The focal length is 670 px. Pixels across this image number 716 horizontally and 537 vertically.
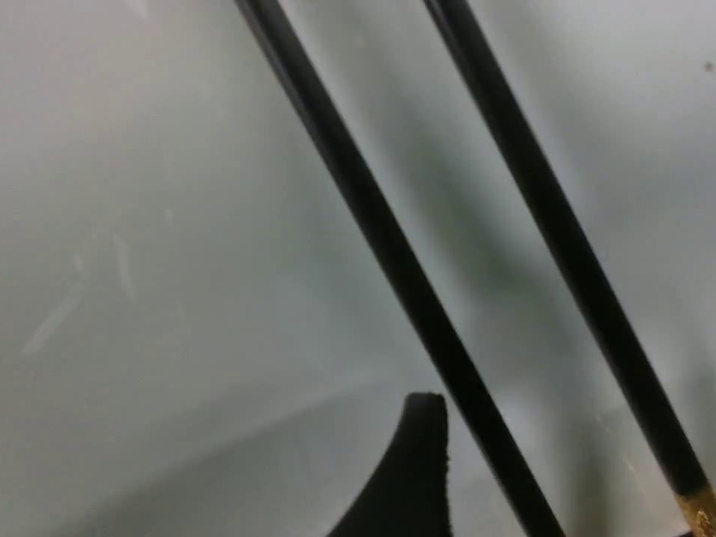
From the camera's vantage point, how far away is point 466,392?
0.132m

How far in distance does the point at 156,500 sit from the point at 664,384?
0.349ft

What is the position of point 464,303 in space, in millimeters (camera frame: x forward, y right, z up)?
(126, 20, -7)

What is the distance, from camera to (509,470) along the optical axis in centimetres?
14.0

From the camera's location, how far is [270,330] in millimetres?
119

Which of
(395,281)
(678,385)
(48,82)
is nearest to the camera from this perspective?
(48,82)

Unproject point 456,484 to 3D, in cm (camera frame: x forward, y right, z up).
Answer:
(13.9, 2.1, -4.5)

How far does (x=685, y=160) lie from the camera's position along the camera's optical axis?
12.7 centimetres

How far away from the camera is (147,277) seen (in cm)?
11.1

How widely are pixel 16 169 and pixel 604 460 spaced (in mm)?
127

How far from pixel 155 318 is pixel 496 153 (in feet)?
0.212

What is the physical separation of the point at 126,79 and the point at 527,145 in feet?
0.216

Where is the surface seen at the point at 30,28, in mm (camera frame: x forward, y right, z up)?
(96, -45, 33)

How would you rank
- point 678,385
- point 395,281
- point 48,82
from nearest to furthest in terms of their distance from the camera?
1. point 48,82
2. point 395,281
3. point 678,385

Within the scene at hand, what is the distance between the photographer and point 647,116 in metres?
0.122

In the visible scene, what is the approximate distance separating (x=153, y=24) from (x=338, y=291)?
51mm

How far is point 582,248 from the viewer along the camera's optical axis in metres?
0.127

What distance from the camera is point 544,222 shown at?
0.408ft

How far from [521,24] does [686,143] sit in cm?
4.2

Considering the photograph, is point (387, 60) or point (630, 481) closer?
point (387, 60)

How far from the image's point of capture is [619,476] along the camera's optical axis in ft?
0.490

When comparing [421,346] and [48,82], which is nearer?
[48,82]
